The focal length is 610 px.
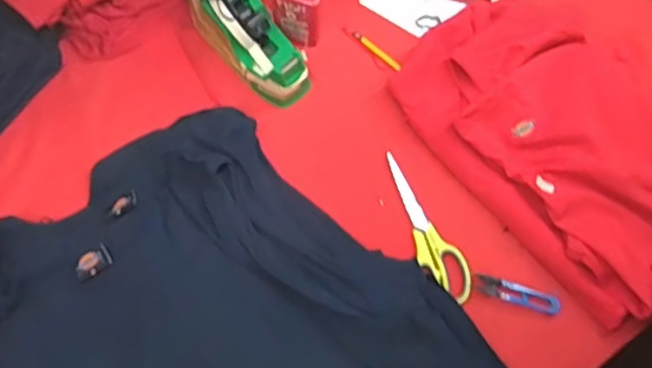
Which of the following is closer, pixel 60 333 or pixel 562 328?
pixel 60 333

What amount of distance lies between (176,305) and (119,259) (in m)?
0.083

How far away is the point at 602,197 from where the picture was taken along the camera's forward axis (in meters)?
0.720

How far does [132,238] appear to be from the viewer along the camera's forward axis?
0.678 metres

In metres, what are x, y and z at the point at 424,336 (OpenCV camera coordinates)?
(0.104, 0.161, 0.648)

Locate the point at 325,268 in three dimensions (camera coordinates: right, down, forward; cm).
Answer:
(0.0, 9.3, 67.1)

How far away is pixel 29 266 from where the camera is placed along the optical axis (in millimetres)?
653

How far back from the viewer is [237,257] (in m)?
0.662

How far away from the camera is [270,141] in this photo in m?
0.757

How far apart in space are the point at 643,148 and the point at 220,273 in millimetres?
511

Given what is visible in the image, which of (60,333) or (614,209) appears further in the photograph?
(614,209)

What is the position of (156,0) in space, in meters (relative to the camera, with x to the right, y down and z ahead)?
(-0.214, -0.231, 0.770)

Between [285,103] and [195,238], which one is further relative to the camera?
[285,103]

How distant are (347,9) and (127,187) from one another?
0.356m

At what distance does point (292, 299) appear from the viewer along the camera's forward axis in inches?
25.86

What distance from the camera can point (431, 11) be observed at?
808mm

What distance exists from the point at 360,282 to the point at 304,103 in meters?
0.242

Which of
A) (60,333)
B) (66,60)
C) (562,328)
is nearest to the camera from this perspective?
(60,333)

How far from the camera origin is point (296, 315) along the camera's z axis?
2.152 ft

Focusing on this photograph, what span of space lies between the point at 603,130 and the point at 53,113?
26.31 inches

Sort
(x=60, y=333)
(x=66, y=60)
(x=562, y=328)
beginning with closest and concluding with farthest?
(x=60, y=333) < (x=562, y=328) < (x=66, y=60)

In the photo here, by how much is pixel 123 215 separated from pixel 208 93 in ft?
0.625

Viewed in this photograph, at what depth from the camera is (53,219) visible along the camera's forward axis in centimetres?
71.5
